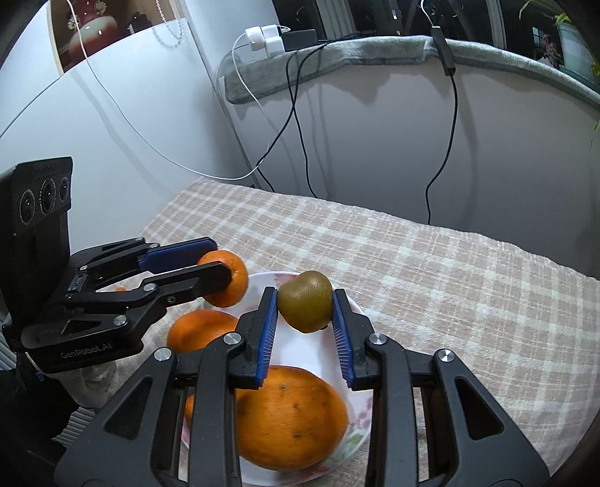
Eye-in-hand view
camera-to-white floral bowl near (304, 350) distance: 0.169 m.
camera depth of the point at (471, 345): 0.133 m.
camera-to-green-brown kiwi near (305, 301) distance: 0.108 m.
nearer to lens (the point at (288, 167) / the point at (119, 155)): The point at (119, 155).
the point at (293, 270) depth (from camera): 0.238 m.
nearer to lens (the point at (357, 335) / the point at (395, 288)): The point at (357, 335).
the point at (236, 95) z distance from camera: 0.417 m.
